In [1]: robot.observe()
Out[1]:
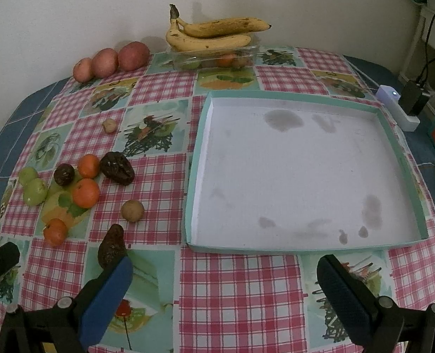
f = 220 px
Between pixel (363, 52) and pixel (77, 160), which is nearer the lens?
That would be pixel (77, 160).
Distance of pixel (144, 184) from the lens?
About 27 cm from the camera.
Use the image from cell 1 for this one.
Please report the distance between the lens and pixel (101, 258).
19 cm.
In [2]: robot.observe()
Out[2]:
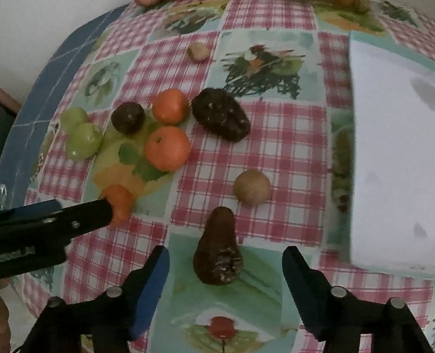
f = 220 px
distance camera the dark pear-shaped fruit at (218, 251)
Close to 14 cm.
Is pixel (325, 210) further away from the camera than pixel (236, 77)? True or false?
False.
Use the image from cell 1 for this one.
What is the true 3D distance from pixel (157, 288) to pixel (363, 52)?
~74 cm
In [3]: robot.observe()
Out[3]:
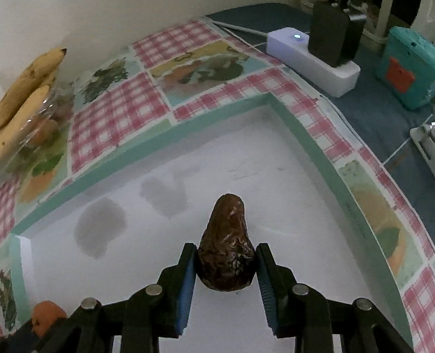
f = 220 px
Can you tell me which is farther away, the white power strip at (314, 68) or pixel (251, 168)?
The white power strip at (314, 68) is further.
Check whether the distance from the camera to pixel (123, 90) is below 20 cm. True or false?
False.
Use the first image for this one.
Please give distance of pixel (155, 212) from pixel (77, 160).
About 19 cm.
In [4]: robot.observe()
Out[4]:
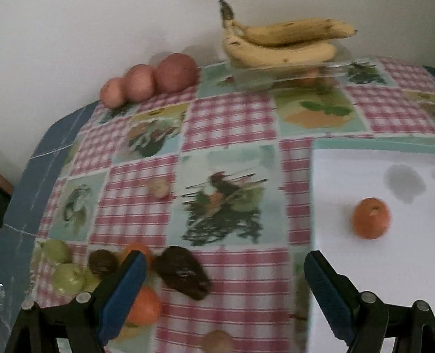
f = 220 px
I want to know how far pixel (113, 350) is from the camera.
16 cm, roughly.
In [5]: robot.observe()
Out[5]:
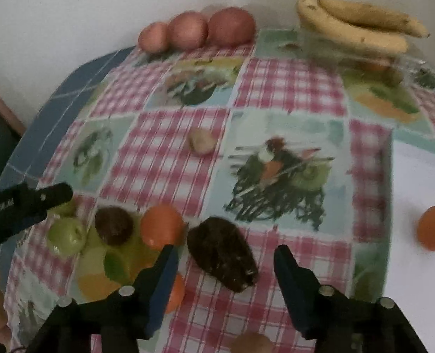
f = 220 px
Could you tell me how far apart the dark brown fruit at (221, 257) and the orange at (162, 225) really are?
The distance is about 5 cm.
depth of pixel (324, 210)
Estimated at 15 cm.
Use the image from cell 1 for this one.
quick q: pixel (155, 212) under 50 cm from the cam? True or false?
True.
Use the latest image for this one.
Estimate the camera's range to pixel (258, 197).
Pixel (258, 197) sits about 17 cm away.
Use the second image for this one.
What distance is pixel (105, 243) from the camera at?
Maybe 19 cm.
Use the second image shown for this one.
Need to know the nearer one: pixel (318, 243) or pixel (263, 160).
Pixel (318, 243) is closer to the camera.
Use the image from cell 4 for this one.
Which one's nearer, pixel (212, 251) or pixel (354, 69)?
Pixel (212, 251) sits closer.
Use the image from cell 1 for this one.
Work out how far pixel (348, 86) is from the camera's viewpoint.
I'd estimate 37 cm.
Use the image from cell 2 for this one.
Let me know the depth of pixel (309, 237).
It's roughly 15 cm from the lens.
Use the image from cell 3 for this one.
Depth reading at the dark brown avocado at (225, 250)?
I'd estimate 10 cm.
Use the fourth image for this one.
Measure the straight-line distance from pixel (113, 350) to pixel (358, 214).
Looks like 28 cm.
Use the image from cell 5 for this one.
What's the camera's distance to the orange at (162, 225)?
Estimated at 15 cm.
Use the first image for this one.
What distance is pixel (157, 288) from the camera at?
It's 20 cm away.
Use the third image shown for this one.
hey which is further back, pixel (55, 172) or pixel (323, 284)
My answer is pixel (55, 172).
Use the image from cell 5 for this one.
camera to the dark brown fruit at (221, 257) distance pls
Looks like 13 cm.
